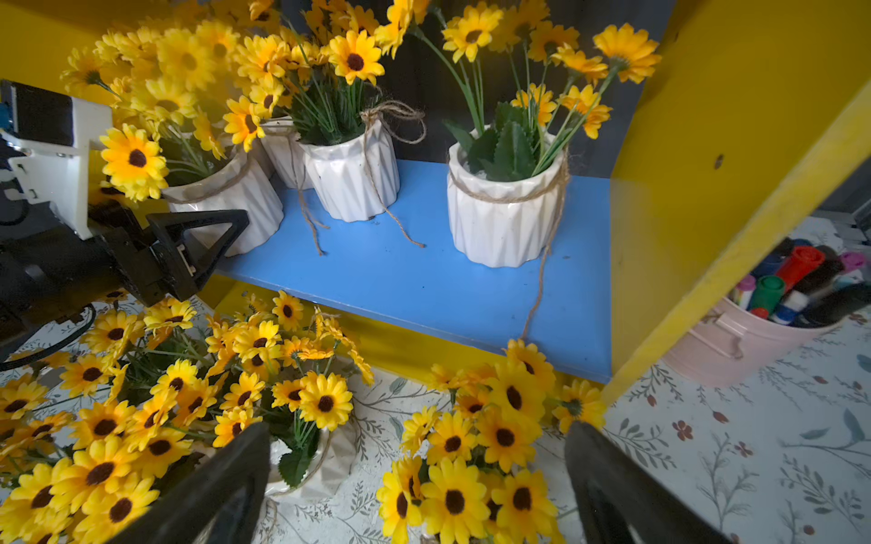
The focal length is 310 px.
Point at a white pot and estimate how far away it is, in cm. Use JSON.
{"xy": [334, 163], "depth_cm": 28.4}
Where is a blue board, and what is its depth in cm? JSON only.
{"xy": [379, 278], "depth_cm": 28.6}
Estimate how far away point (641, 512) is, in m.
0.065
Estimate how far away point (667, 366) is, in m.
0.338
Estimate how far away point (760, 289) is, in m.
0.235
